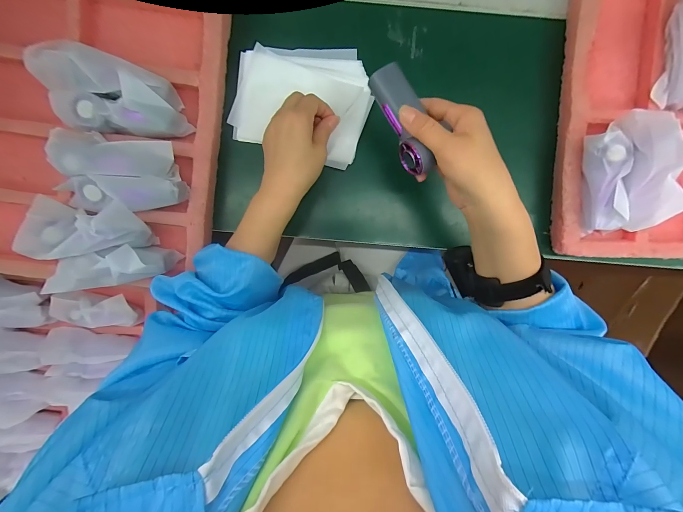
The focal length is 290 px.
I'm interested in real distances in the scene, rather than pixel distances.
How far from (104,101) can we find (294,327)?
0.323m

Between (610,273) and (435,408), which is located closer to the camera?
(435,408)

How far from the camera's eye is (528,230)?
27.2 centimetres

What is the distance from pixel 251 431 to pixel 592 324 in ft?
1.133

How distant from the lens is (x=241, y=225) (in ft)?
1.071

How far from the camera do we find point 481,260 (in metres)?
0.308

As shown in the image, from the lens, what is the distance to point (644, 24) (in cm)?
34.5

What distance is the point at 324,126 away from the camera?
13.30 inches

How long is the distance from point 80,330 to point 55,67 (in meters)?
0.409

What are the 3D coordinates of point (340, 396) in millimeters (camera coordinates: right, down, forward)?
(-1, 101, 209)

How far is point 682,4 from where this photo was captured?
0.312 meters

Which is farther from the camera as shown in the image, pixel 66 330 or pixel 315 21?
pixel 66 330

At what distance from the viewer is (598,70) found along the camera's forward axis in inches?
13.85

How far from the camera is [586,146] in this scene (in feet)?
1.105

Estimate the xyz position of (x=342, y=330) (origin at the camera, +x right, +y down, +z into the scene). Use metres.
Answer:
(0.001, 0.064, 0.252)

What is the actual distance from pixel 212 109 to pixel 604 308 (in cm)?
106.6

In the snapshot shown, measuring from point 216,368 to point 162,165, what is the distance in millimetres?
254

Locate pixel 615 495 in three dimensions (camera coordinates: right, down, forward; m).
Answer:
(0.123, 0.107, 0.130)

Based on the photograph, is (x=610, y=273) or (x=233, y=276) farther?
(x=610, y=273)

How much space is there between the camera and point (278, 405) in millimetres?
185

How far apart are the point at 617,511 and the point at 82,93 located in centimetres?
51.8

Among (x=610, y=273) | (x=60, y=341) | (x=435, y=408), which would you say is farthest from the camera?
(x=610, y=273)

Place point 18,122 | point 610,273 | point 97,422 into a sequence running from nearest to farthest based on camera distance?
point 97,422, point 18,122, point 610,273
